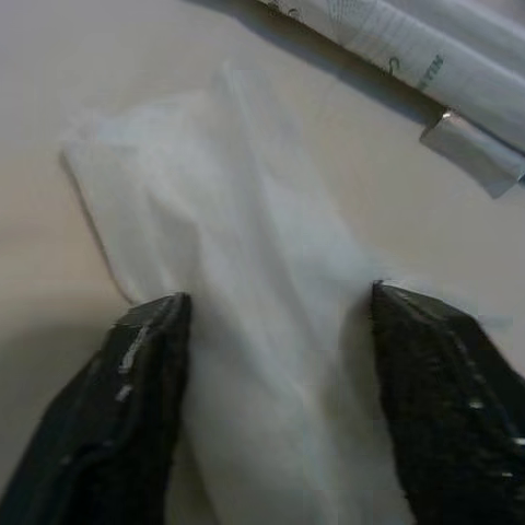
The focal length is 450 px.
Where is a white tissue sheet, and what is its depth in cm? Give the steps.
Position in the image: (209, 205)
Edges: (192, 345), (372, 269)
Size in pixels = √((372 − 192)² + (345 − 269)²) = 195 px
Real size ≈ 4.6 cm
Distance = focal length × real size / size in pixels = 450 × 4.6 / 195 = 10.6 cm
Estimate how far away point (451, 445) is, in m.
0.07
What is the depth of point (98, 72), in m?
0.11
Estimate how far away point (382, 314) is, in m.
0.10
